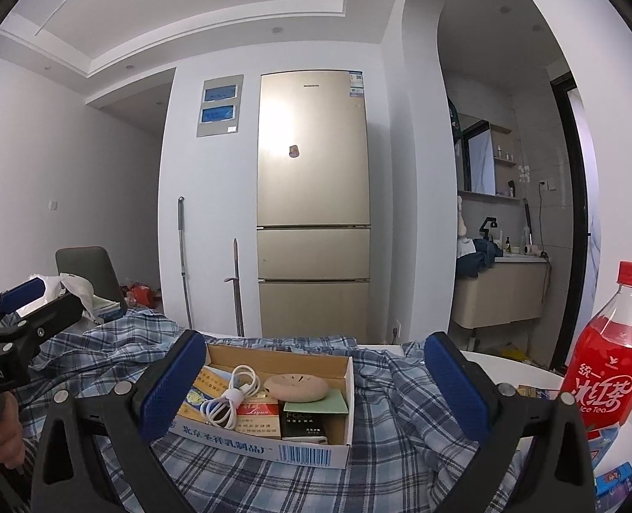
Going straight from the white table at 521,371 to the spot at 145,116 covers 382.4cm.
The image puts the spot at 145,116 at a depth of 241.7cm.
Between the white table at 521,371 and the small cardboard box at 314,451, the one more in the foreground is the small cardboard box.
Of the two, the spot at 199,223 and the spot at 454,231, the one nearest the camera is the spot at 454,231.
The 3D distance between the spot at 199,223 and the spot at 454,231 comes to 162.3cm.
